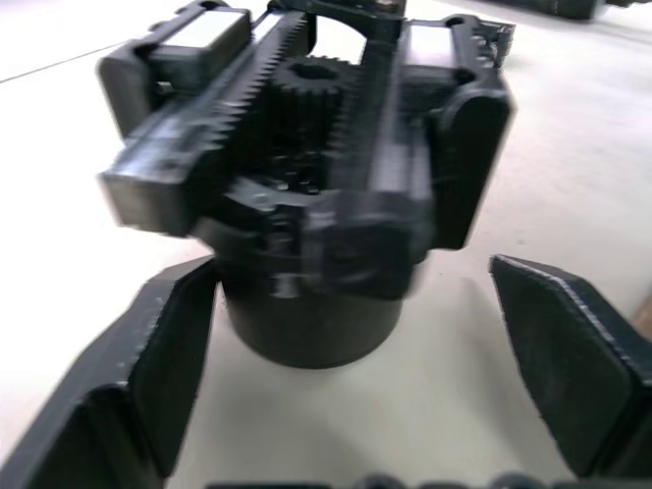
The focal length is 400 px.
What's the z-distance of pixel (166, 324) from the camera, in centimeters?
About 6.7 cm.
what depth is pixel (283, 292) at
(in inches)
3.0 in, roughly.
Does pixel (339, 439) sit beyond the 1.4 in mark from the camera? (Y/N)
Y
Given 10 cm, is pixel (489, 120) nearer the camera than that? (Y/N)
Y
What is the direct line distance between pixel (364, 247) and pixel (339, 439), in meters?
approx 0.052 m
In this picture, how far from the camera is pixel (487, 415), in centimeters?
It's about 8.7 cm away.
